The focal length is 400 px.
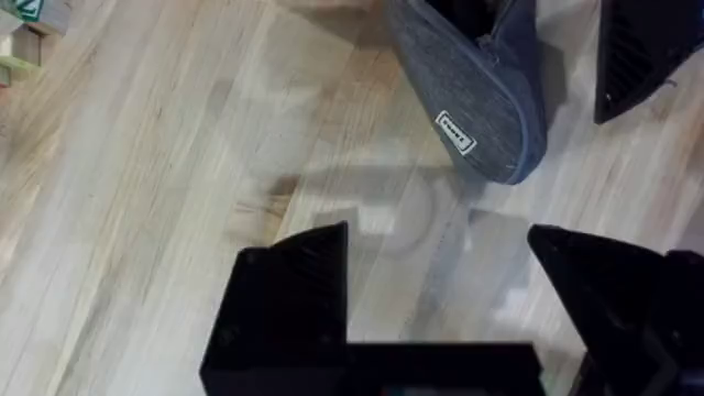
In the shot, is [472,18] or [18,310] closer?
[472,18]

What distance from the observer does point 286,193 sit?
365mm

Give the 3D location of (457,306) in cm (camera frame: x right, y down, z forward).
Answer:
(9.5, 9.1, 35.1)

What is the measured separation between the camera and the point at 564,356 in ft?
1.13

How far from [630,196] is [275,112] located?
0.32m

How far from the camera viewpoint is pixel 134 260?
37.4 centimetres

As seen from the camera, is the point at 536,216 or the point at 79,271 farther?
the point at 79,271

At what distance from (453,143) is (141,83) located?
0.29 m

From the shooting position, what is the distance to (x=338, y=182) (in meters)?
0.36

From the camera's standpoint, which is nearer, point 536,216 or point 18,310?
point 536,216

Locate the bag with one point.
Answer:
(473, 105)

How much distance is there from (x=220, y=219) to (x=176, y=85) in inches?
5.21

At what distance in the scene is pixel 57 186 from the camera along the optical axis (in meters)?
0.38

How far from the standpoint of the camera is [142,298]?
37.3 cm

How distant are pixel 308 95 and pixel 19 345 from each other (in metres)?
0.36

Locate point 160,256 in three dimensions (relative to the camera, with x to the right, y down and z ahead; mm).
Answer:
(-175, 51, 372)

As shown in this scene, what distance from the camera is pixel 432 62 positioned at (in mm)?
302

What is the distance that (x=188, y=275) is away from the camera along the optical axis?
37.0cm
